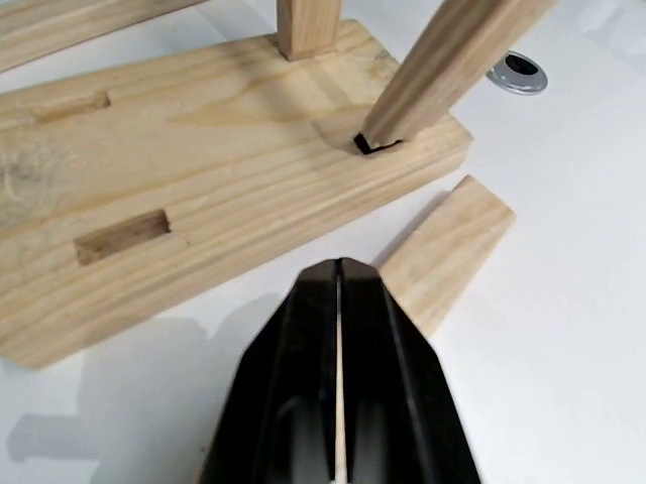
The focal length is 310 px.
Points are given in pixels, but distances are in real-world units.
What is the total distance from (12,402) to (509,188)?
274mm

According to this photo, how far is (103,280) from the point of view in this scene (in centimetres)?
11.7

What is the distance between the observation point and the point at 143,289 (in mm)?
121

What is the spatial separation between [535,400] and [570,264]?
0.09 meters

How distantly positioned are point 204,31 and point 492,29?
0.22 metres

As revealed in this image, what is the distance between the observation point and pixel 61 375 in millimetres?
123

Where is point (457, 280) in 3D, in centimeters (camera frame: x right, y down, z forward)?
(6.3, 1.2, 14.8)

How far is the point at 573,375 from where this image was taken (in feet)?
0.48

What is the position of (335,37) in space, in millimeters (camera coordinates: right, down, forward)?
(5, -140, 197)

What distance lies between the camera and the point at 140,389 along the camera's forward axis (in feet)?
0.41

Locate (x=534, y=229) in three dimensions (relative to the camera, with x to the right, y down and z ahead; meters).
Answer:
(0.125, -0.016, 0.187)

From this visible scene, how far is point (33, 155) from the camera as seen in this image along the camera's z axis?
0.447ft

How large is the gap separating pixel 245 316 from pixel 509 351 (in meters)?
0.13

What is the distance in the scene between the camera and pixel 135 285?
119mm

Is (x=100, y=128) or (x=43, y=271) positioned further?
(x=100, y=128)

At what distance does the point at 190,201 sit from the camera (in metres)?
0.14

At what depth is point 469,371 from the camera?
14.2 cm

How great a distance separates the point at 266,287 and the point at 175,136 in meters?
0.09

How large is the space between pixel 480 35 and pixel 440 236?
0.08 metres

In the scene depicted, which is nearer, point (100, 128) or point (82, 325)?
point (82, 325)
